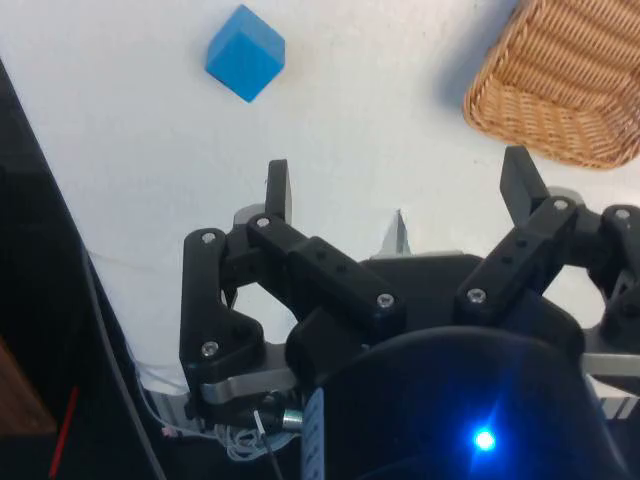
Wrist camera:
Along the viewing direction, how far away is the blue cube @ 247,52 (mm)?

509 millimetres

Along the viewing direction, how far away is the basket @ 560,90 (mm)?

580 millimetres

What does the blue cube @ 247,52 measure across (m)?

0.066 metres

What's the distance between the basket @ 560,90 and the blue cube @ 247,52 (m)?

0.297 metres

